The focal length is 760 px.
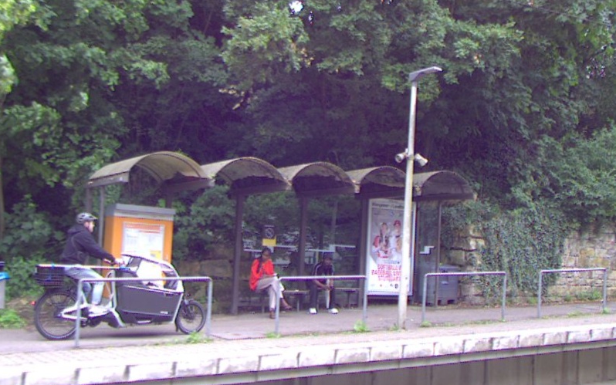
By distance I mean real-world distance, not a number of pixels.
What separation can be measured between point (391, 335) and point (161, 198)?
22.7 feet

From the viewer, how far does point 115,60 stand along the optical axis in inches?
568

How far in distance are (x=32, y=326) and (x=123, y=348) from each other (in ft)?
5.29

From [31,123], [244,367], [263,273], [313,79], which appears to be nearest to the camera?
[244,367]

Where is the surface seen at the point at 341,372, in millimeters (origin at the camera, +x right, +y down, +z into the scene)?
(487, 2592, 11344)

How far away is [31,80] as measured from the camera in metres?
16.4

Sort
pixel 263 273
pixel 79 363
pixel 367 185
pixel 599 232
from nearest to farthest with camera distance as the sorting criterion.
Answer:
pixel 79 363, pixel 263 273, pixel 367 185, pixel 599 232

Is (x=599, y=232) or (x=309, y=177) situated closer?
(x=309, y=177)

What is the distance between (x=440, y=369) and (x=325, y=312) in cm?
258

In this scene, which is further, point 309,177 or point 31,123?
point 309,177

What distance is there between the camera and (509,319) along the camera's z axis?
1348 centimetres

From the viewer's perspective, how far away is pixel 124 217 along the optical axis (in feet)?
42.5

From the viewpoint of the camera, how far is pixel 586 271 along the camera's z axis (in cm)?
1933

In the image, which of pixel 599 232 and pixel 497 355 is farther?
pixel 599 232

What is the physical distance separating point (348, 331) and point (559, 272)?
876 cm

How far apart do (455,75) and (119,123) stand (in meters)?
7.29

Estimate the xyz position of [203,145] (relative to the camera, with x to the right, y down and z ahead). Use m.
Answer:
(-2.66, -1.13, 19.07)

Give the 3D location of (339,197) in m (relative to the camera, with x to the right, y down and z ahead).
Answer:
(0.67, 0.12, 17.13)

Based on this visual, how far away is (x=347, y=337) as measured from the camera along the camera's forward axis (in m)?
11.0

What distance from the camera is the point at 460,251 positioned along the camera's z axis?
1725cm

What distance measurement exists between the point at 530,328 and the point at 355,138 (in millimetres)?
5885

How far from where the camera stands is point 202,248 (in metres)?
15.2

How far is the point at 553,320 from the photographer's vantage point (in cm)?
1355
